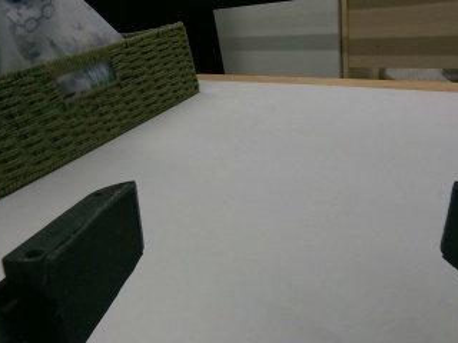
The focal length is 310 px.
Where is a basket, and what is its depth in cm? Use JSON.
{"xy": [30, 129], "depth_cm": 36.3}
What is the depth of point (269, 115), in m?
0.432
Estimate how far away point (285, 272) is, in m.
0.205
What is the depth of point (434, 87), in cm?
44.1
